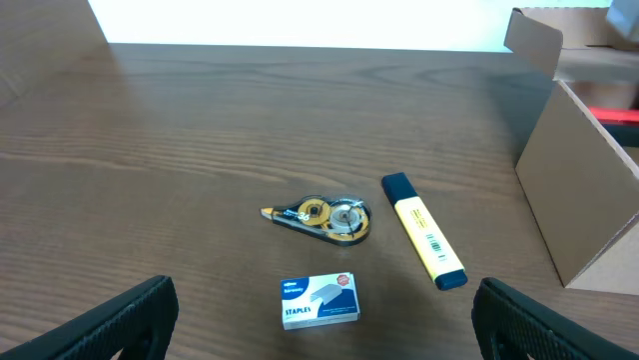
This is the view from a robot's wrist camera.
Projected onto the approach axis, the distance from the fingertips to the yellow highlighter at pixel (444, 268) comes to 0.12 meters.
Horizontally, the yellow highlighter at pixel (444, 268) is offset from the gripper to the right.
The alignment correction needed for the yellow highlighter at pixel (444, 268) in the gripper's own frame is 0.09 meters right and 0.09 meters down.
